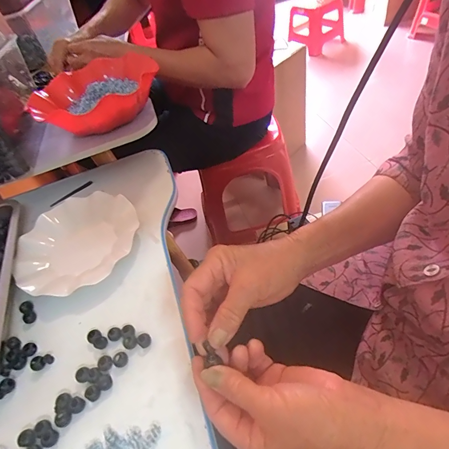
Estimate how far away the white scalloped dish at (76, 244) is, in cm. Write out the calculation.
Endpoints: (15, 281), (135, 209)
Actual size ≈ 20.8 cm
Apparent size = √((135 - 15)² + (281 - 209)²) = 140 px
Focal length ≈ 320 px
Distance = focal length · actual size / apparent size = 320 · 20.8 / 140 = 47.5 cm
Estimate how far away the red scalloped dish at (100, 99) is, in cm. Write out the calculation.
Endpoints: (33, 118), (158, 66)
Actual size ≈ 24.2 cm
Apparent size = √((158 - 33)² + (118 - 66)²) = 135 px
Distance = focal length · actual size / apparent size = 320 · 24.2 / 135 = 57.4 cm
